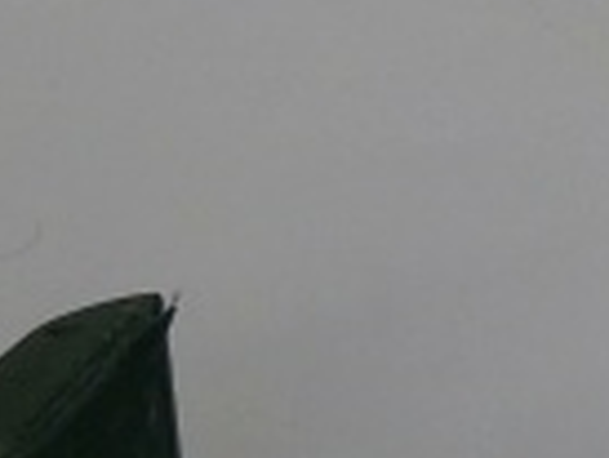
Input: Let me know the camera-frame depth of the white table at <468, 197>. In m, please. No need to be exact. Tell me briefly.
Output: The white table at <468, 197> sits 0.24 meters from the camera.
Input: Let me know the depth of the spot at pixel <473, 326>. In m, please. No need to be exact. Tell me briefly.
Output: The spot at pixel <473, 326> sits 0.21 meters from the camera.
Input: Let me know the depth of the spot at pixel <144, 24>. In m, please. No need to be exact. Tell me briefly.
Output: The spot at pixel <144, 24> sits 0.30 meters from the camera.
